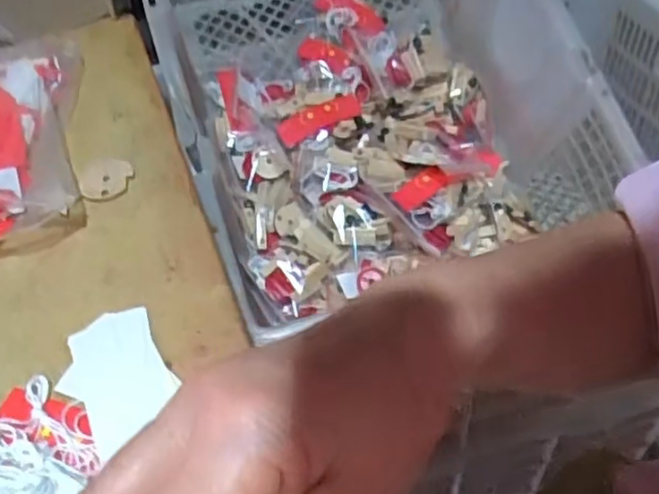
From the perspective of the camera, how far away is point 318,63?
2.334 feet

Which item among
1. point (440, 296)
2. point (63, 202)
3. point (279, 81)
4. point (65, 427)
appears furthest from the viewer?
point (279, 81)

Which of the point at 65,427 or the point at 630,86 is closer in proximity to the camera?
the point at 65,427

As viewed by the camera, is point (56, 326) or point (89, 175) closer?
point (56, 326)

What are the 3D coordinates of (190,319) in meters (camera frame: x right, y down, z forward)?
(-0.082, 0.043, 0.407)

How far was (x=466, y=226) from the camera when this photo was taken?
0.671m

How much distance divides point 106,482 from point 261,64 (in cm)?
61.6

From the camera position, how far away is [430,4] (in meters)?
0.783

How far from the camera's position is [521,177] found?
71.4cm

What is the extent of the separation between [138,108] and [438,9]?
1.339 ft

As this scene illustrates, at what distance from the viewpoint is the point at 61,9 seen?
0.710 m

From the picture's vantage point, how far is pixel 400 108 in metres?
0.719

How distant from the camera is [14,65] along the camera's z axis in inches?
21.46

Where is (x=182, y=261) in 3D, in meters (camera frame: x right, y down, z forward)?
(-0.093, 0.009, 0.436)

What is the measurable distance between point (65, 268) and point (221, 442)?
304 millimetres

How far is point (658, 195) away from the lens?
341mm

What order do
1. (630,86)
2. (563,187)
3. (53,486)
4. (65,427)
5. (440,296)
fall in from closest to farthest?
(440,296) → (53,486) → (65,427) → (563,187) → (630,86)

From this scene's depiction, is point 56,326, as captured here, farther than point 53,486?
Yes

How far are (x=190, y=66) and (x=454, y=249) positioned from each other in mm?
328

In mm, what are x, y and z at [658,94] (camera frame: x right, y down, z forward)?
(391, -182, 817)

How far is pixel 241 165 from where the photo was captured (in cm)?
69.5

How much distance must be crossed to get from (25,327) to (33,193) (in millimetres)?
107

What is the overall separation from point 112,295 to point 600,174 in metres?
0.445
